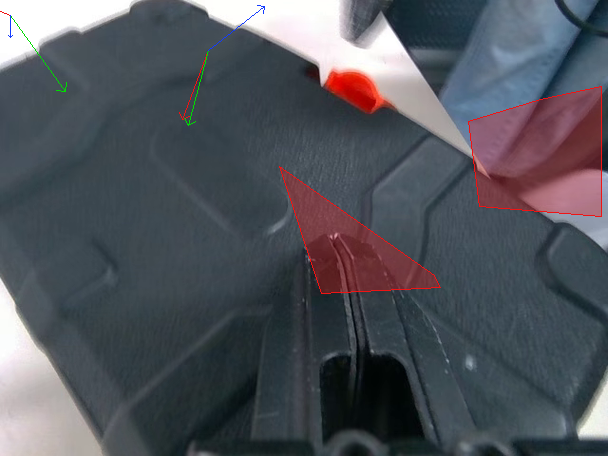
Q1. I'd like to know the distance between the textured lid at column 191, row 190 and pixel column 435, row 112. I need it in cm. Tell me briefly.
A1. 17.7 cm

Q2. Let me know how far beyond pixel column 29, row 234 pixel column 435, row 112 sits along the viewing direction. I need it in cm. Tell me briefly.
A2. By about 12.7 cm.

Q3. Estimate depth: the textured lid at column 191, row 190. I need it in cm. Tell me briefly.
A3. Depth: 11.7 cm.

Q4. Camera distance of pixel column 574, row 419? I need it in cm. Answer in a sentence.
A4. It's about 8.5 cm away.

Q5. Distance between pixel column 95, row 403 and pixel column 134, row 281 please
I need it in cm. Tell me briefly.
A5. Straight line: 3.1 cm.

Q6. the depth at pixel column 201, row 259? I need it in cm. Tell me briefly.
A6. 10.5 cm or so.

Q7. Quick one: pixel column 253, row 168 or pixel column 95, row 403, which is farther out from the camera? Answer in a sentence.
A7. It would be pixel column 253, row 168.

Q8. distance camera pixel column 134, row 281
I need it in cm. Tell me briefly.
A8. About 10.2 cm from the camera.

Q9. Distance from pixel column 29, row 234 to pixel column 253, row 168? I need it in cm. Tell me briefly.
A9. Just about 6.9 cm.

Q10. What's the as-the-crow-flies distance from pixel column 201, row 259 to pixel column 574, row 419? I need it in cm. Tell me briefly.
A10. Approximately 9.9 cm.

